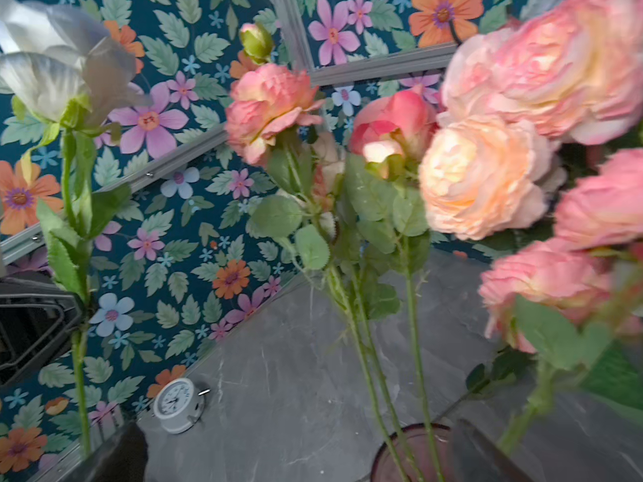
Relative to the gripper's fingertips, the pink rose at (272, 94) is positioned 1.1cm to the left, 7.3cm up and 18.7cm forward.
